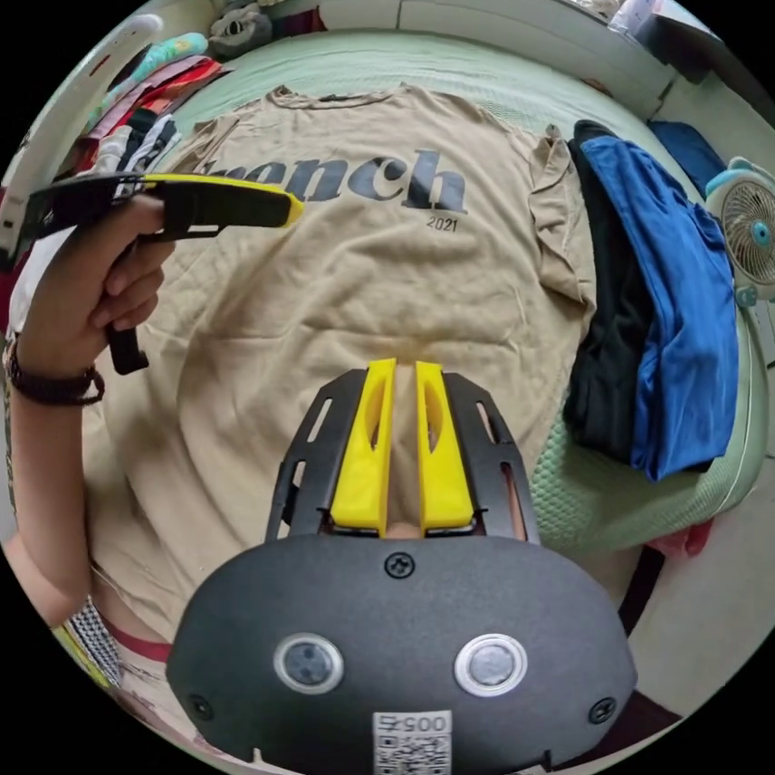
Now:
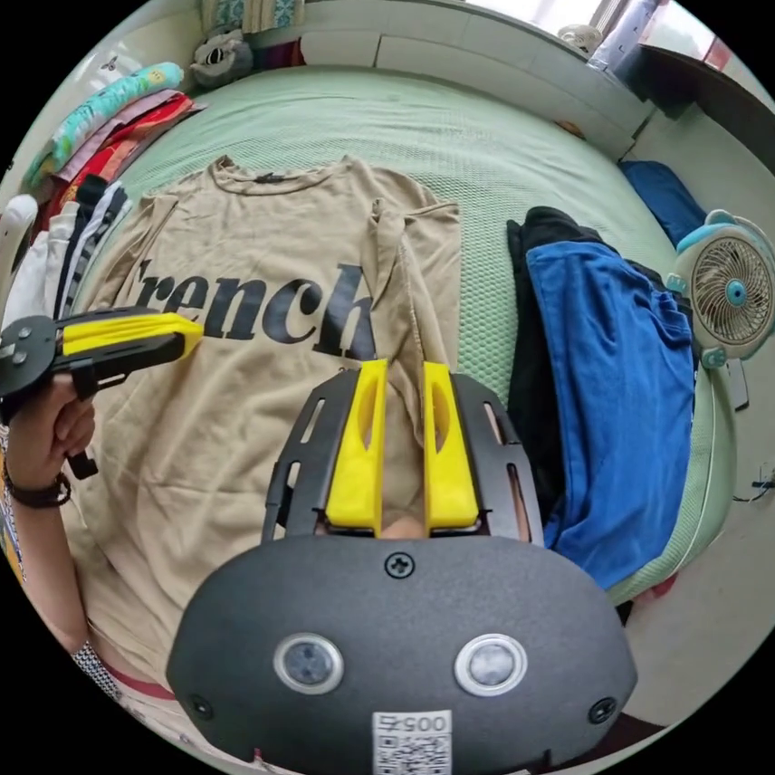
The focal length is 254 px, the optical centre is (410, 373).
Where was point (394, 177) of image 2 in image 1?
[451, 99]
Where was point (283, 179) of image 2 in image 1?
[347, 98]
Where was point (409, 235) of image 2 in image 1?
[475, 138]
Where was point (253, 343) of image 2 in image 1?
[340, 199]
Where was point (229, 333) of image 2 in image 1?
[311, 197]
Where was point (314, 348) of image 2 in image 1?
[403, 203]
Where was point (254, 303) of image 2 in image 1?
[337, 175]
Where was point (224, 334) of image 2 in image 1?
[306, 198]
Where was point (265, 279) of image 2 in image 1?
[346, 159]
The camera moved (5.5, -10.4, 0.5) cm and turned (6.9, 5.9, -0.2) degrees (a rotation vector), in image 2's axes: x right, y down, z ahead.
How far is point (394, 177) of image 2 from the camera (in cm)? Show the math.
Match in image 1: (451, 99)
Lens distortion: too large to triangulate
Estimated depth ≈ 27.7 cm
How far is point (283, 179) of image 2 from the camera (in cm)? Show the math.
Match in image 1: (347, 98)
Lens distortion: too large to triangulate
Estimated depth ≈ 25.3 cm
